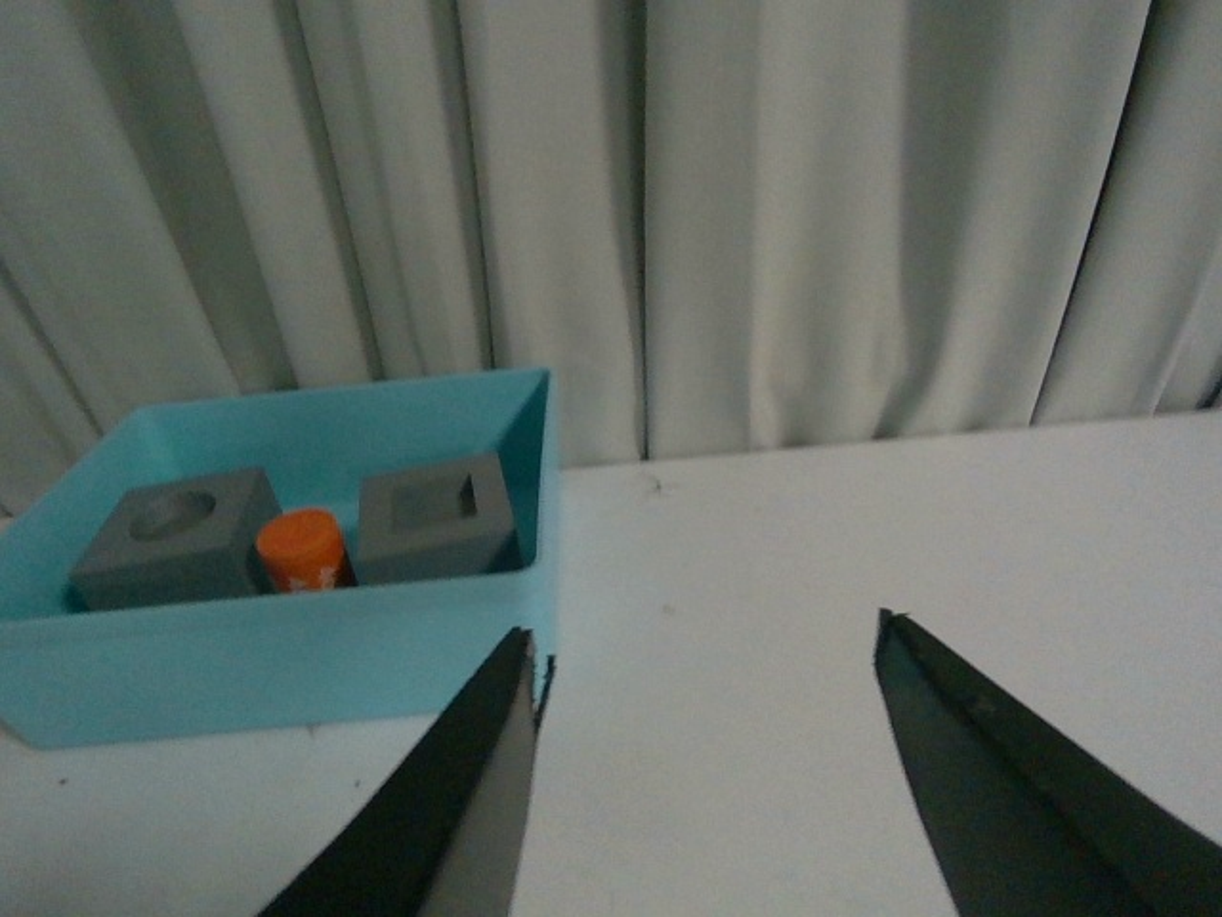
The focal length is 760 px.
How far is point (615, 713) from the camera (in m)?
0.426
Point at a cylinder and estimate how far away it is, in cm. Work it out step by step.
Pixel: (304, 551)
Edges: (258, 553), (344, 547)
Size in the image = sqrt((344 - 258)^2 + (553 - 547)^2) = 86 px
True size ≈ 4.7 cm
Distance = focal length * true size / size in the image = 760 * 4.7 / 86 = 41.5 cm
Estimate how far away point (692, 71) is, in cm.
44.9
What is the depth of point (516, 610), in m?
0.382
